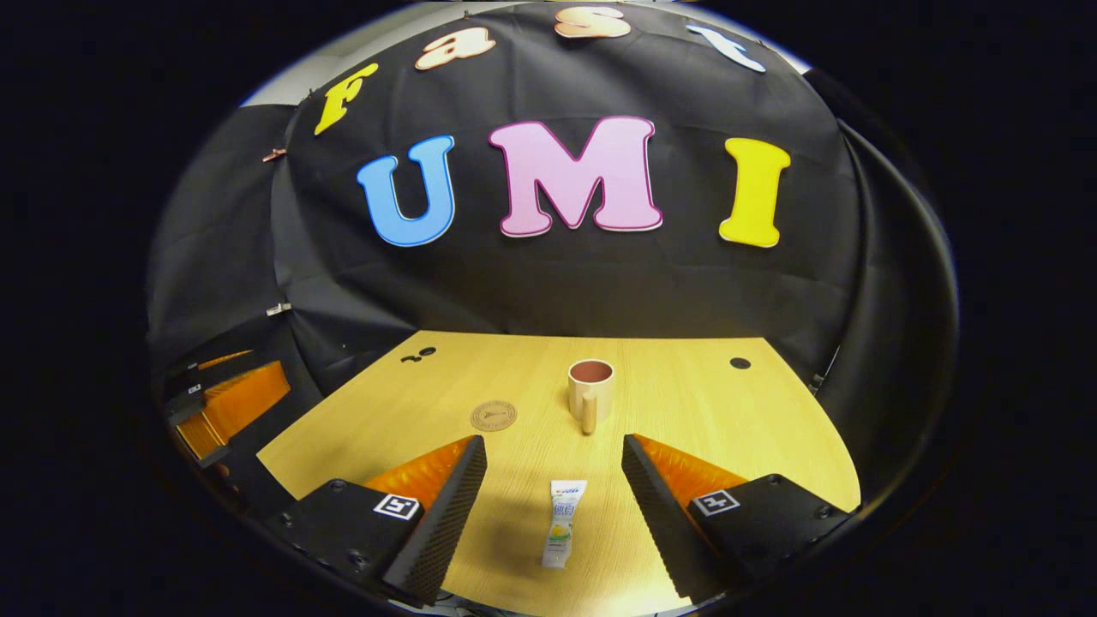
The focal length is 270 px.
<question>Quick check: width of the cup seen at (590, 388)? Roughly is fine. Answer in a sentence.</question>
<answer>The cup seen at (590, 388) has a width of 0.07 metres.</answer>
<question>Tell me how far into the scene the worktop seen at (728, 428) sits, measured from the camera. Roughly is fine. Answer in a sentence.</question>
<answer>Seen from the camera, the worktop seen at (728, 428) lies at a depth of 0.36 metres.</answer>
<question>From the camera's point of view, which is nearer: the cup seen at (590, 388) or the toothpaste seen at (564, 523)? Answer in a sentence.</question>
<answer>Of the cup seen at (590, 388) and the toothpaste seen at (564, 523), nearest the camera position is the toothpaste.</answer>
